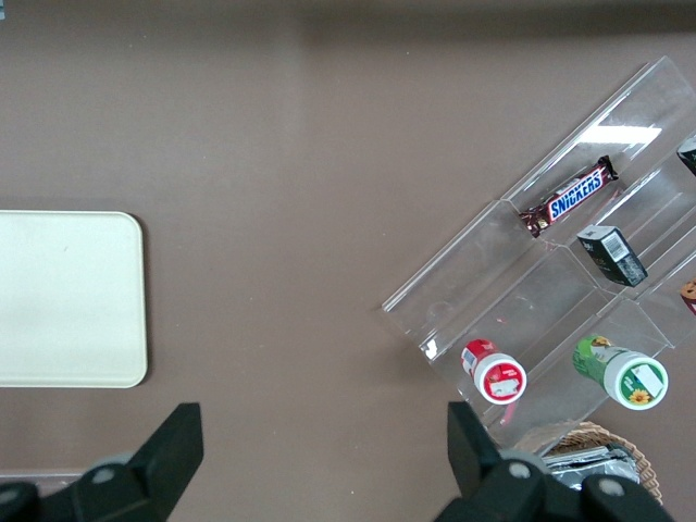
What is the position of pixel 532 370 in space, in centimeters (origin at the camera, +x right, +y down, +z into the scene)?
(24.7, 15.7, 60.4)

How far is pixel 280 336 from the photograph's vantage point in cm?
62.5

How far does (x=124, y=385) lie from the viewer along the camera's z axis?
24.73 inches

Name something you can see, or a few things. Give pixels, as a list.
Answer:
- cream-beige tray (66,300)

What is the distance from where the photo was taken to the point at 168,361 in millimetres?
629

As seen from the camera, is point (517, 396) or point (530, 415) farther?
point (530, 415)

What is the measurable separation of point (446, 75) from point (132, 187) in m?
0.462

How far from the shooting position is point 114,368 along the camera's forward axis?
628 millimetres

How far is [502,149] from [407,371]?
0.342 metres

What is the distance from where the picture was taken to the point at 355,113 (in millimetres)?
595

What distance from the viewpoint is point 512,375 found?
434 millimetres

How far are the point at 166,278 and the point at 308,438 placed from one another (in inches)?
12.23

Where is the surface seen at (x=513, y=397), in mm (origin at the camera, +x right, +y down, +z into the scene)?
(160, 141, 437)

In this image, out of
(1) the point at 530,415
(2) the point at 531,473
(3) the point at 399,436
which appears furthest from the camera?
(3) the point at 399,436

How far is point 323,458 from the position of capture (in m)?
0.643

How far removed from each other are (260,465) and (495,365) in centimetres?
40.5

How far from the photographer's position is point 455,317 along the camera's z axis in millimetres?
614

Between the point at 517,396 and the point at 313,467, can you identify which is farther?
the point at 313,467
